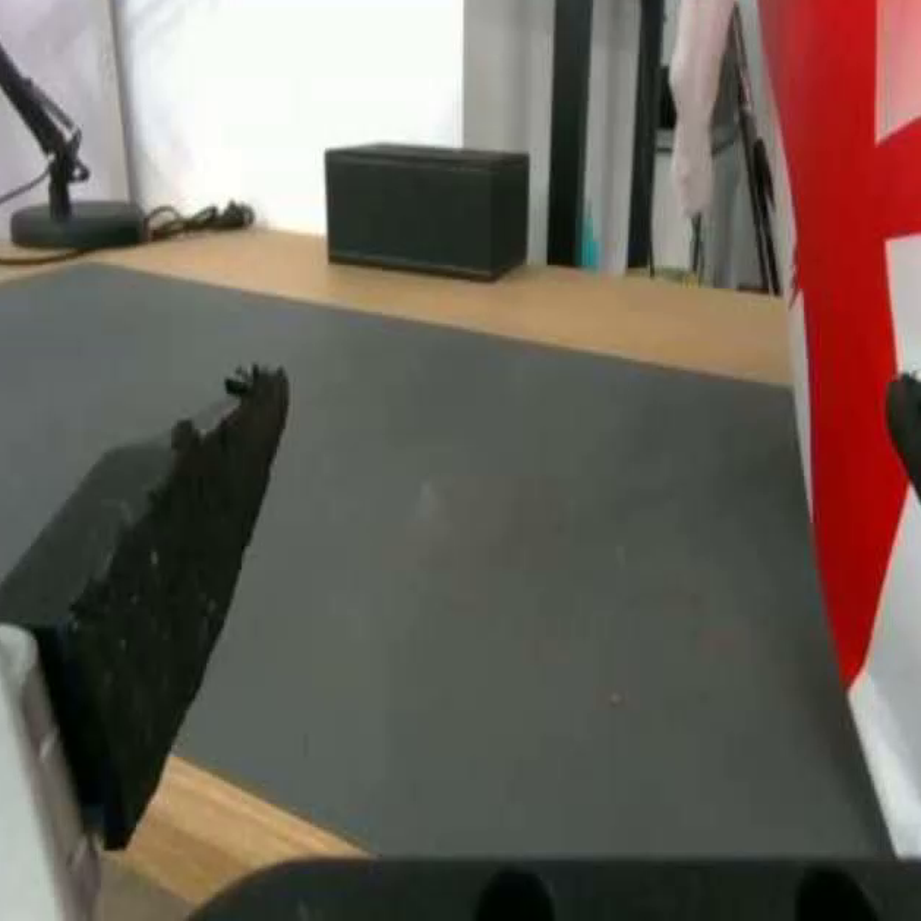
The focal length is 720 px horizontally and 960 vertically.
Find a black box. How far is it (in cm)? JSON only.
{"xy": [426, 211], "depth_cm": 76.3}
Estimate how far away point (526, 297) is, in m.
0.712
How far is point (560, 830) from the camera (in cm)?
21.7
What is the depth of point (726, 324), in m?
0.666
